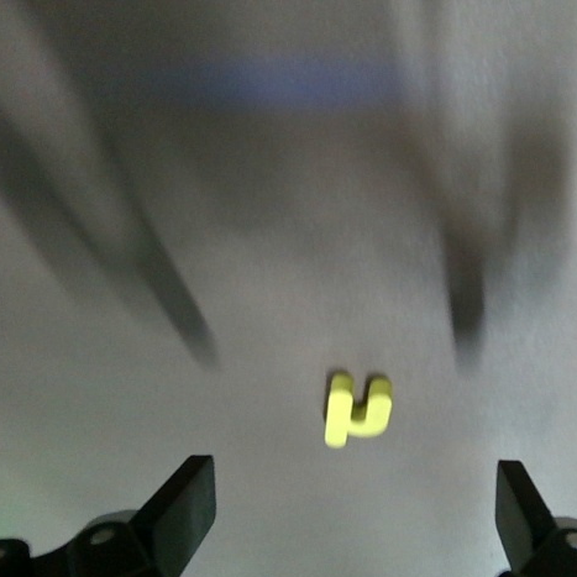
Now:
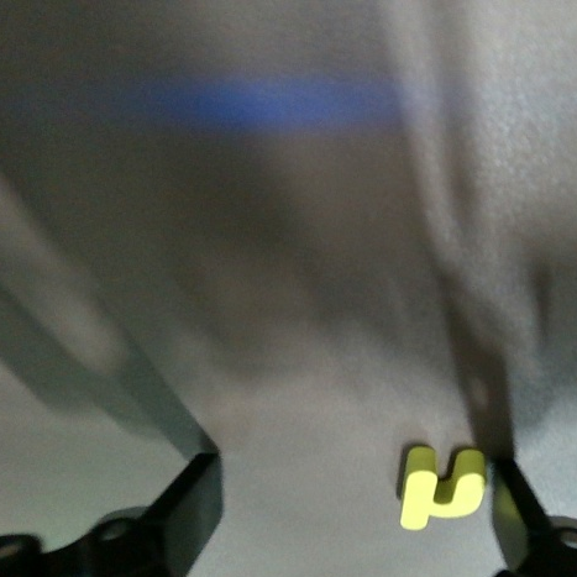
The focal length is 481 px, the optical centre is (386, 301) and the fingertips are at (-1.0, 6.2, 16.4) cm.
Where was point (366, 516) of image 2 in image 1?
[295, 430]
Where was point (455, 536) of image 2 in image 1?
[369, 455]
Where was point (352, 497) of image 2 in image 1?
[286, 414]
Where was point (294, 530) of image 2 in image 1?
[237, 443]
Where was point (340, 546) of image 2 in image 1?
[274, 460]
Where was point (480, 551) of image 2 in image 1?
[390, 471]
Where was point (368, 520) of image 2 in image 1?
[297, 435]
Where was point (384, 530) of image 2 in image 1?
[311, 446]
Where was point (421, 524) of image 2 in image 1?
[341, 442]
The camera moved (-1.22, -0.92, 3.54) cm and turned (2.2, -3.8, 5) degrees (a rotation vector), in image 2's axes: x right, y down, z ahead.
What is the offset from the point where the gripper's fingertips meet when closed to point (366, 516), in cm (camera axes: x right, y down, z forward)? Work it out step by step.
Match in image 1: (295, 430)
Lens distortion: small
Without the rotation = (295, 430) rotated by (-2.2, 3.8, -5) degrees = (339, 455)
Shift in y = 455 - 516 = -61 px
Pixels from centre = 455 - 301 = 154 px
Depth = (focal length * move down - pixels from centre * move ahead) / shift = (481 * (-0.92) - 154 * 3.54) / (-61) = (-442.52 - 545.16) / (-61) = -987.68 / (-61) = 16.2 cm
Right of the camera = (x - centre x) * depth / focal length = (366 - 386) * 16.2 / 481 = -0.7 cm
Down from the camera = (y - centre y) * depth / focal length = (516 - 301) * 16.2 / 481 = 7.2 cm
Offset = (right, down, depth) - fingertips = (-0.7, 7.2, 16.2) - (-1.0, 6.2, 16.4) = (0.3, 1.0, -0.2) cm
If I closed now, would that point be between the fingertips? maybe
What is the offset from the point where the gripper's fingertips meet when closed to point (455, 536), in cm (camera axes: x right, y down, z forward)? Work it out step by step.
Match in image 1: (369, 455)
Lens distortion: small
Without the rotation = (369, 455) rotated by (-2.2, 3.8, -5) degrees = (415, 475)
Shift in y = 475 - 536 = -61 px
Pixels from centre = 475 - 301 = 174 px
Depth = (focal length * move down - pixels from centre * move ahead) / shift = (481 * (-0.92) - 174 * 3.54) / (-61) = (-442.52 - 615.96) / (-61) = -1058.48 / (-61) = 17.4 cm
Right of the camera = (x - centre x) * depth / focal length = (455 - 386) * 17.4 / 481 = 2.5 cm
Down from the camera = (y - centre y) * depth / focal length = (536 - 301) * 17.4 / 481 = 8.5 cm
Offset = (right, down, depth) - fingertips = (2.5, 8.5, 17.4) - (-1.0, 6.2, 16.4) = (3.5, 2.3, 1.0) cm
If I closed now, would that point be between the fingertips? no
